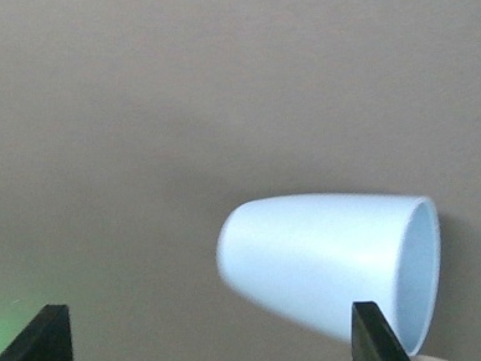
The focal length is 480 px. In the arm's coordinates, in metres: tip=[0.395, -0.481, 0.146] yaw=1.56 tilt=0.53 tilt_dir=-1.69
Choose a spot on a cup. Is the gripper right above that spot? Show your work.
Cup: pixel (305, 255)
Going straight down, the gripper lands at: (307, 272)
Offset right in the image ≈ -0.002 m
Offset up in the image ≈ 0.008 m
Image right, in the arm's axes = (cos(yaw), sin(yaw)) = (cos(1.56), sin(1.56)) = (0.011, 1.000)
Image up, in the arm's axes = (-sin(yaw), cos(yaw)) = (-1.000, 0.011)
Move = offset right × image right + offset up × image up = -0.002 × (0.011, 1.000) + 0.008 × (-1.000, 0.011) = (-0.008, -0.002) m
Goal = tip + move = (0.395, -0.481) + (-0.008, -0.002) = (0.387, -0.483) m
Length of the move = √((-0.008)² + (-0.002)²) = 0.008 m
Lined up (within 0.02 m)? 0.008 < 0.02, so yes
